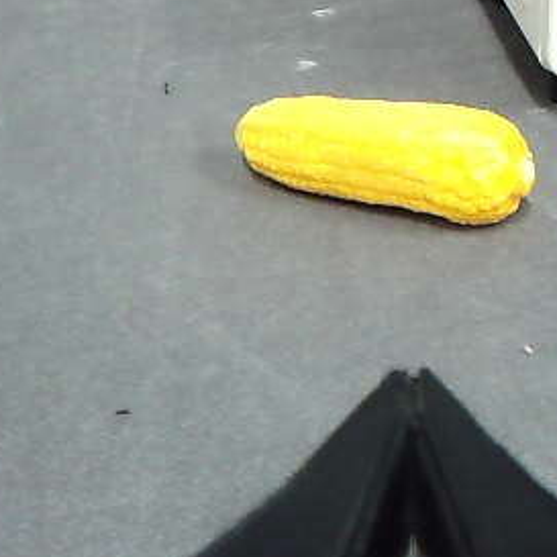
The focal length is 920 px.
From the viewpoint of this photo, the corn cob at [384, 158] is 0.363 metres away.
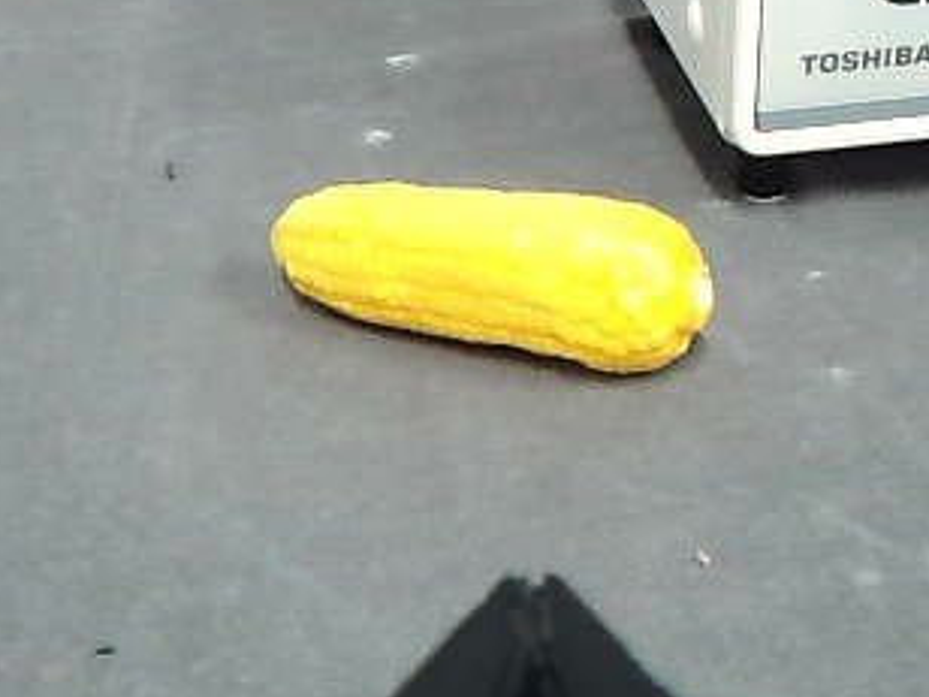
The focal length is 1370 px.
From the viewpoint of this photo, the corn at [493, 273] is 0.364 metres away.
